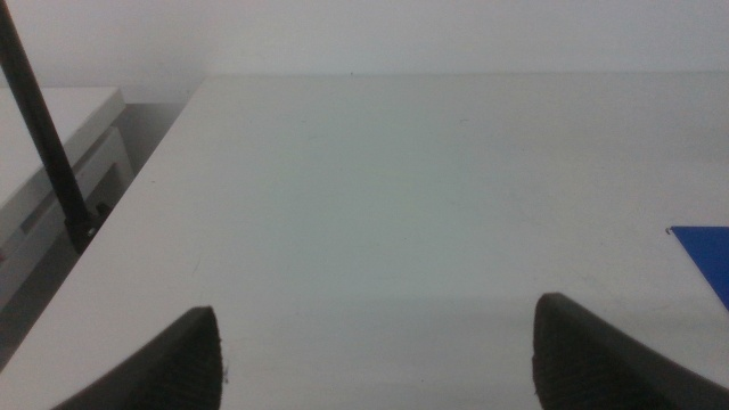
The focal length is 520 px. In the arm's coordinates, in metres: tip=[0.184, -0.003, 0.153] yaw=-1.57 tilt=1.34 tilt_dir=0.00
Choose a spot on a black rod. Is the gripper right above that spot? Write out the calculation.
Black rod: pixel (46, 137)
Going straight down, the gripper lands: below the image
Gap right in the image ≈ -0.249 m
Gap up in the image ≈ 0.283 m
Image right, in the arm's axes = (cos(yaw), sin(yaw)) = (cos(-1.57), sin(-1.57)) = (0.001, -1.000)
Image up, in the arm's axes = (-sin(yaw), cos(yaw)) = (1.000, 0.001)
Move = gap right × image right + gap up × image up = -0.249 × (0.001, -1.000) + 0.283 × (1.000, 0.001) = (0.283, 0.249) m
Target = tip + move = (0.184, -0.003) + (0.283, 0.249) = (0.467, 0.246) m
Distance to move = √(0.283² + 0.249²) = 0.377 m
Lined up (within 0.02 m)? 0.377 ≥ 0.02, so no
